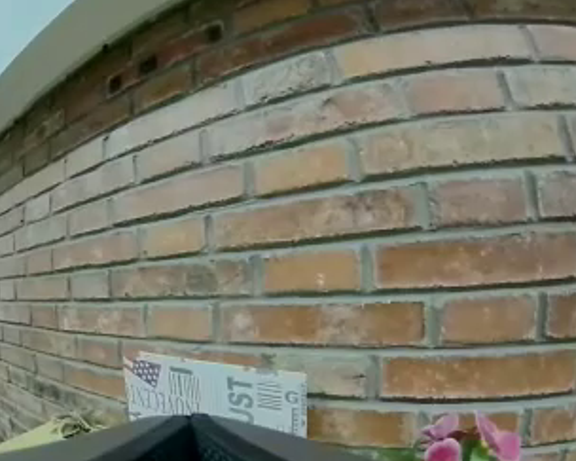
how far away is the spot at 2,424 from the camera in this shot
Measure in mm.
Roughly 458mm.
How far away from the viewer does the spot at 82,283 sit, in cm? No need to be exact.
Its depth is about 40cm.
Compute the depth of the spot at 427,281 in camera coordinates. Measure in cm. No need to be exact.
Approximately 29cm.
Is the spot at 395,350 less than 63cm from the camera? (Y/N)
Y
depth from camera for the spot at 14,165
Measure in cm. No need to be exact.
The spot at 14,165 sits about 49cm away.
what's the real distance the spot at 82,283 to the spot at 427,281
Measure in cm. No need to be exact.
Roughly 50cm in a straight line.
